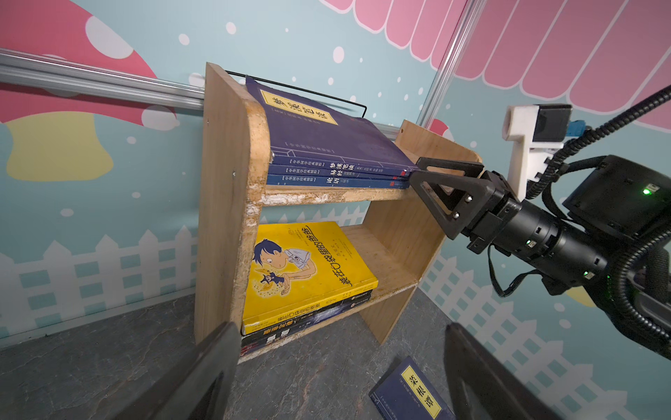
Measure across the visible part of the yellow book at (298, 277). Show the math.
Actual size: about 14.4 cm
Opposite edges: (280, 224), (311, 311)
Size in pixels = sqrt((311 - 280)^2 + (311 - 224)^2) = 92 px
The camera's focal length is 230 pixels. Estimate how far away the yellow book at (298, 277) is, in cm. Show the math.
Distance = focal length * actual size / size in pixels = 230 * 14.4 / 92 = 36.0 cm
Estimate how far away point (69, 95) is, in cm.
32.5
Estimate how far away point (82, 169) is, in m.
0.369
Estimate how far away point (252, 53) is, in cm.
43.5
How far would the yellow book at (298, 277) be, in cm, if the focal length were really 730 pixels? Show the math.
Distance = focal length * actual size / size in pixels = 730 * 14.4 / 92 = 114.3 cm
